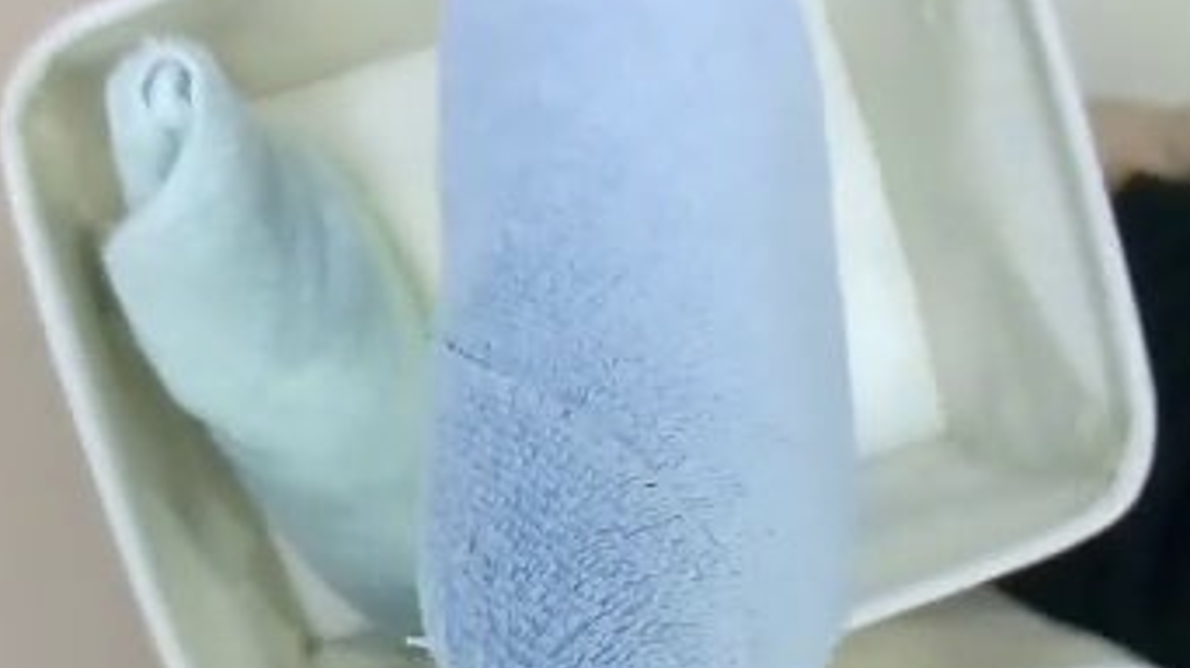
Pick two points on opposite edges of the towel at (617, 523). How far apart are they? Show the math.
True size ~ 5.3 cm
Edge pixels: (426, 517), (850, 532)
Size in pixels = sqrt((850 - 426)**2 + (532 - 517)**2) = 424 px
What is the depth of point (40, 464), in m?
0.43
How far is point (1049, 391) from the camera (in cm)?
38.7
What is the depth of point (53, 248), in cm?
30.0
